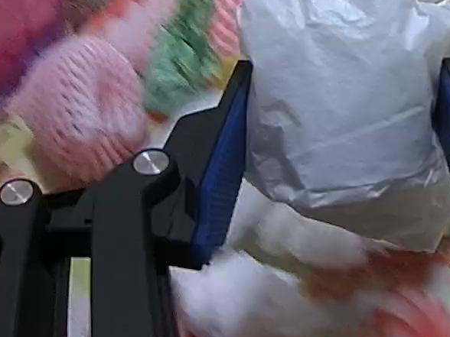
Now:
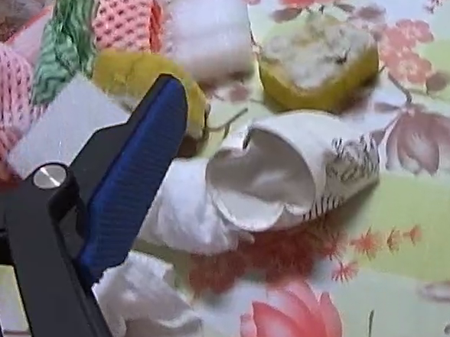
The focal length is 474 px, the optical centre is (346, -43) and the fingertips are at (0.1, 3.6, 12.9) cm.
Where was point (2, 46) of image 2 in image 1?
[101, 43]
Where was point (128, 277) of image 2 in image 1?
[255, 284]
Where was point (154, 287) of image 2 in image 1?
[282, 296]
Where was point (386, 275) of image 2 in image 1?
out of view
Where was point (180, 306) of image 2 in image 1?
[305, 315]
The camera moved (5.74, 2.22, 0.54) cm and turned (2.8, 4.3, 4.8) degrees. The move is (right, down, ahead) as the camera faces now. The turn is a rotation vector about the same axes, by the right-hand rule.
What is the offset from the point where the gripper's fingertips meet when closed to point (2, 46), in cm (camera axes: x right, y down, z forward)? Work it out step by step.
Same point in image 1: (101, 43)
Lens distortion: too large to triangulate
Depth ≈ 24.4 cm
Right of the camera ≈ -22.4 cm
Down from the camera ≈ 5.8 cm
Offset = (right, down, depth) − fingertips = (-22.4, 5.8, 24.4) − (0.1, 3.6, 12.9) = (-22.5, 2.2, 11.5) cm
If I closed now, would that point be between the fingertips? no
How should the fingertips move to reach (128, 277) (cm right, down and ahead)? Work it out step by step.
Same point in image 1: (255, 284)
Lens distortion: too large to triangulate
Depth ≈ 14.4 cm
Right of the camera ≈ -8.9 cm
Down from the camera ≈ 13.0 cm
Offset = (right, down, depth) − fingertips = (-8.9, 13.0, 14.4) − (0.1, 3.6, 12.9) = (-9.0, 9.4, 1.5) cm
If I closed now, would that point be between the fingertips? no
